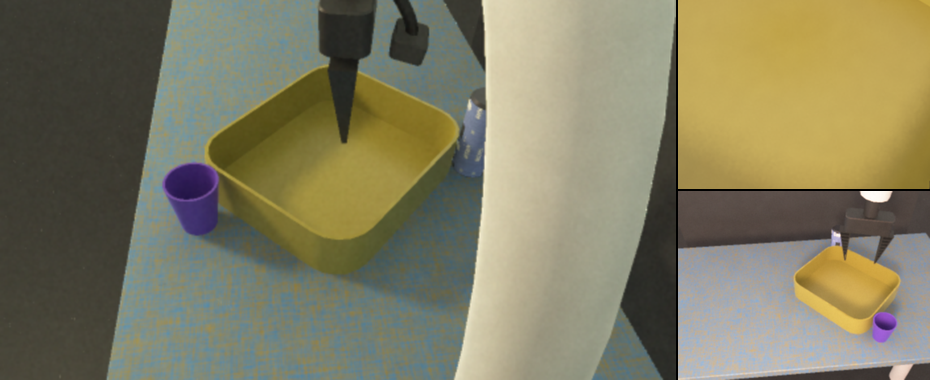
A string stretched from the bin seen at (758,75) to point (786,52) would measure 2.4 centimetres.
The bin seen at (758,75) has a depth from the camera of 23.9 centimetres.
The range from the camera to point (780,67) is 23.8 centimetres.
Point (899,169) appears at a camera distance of 26.1 centimetres.
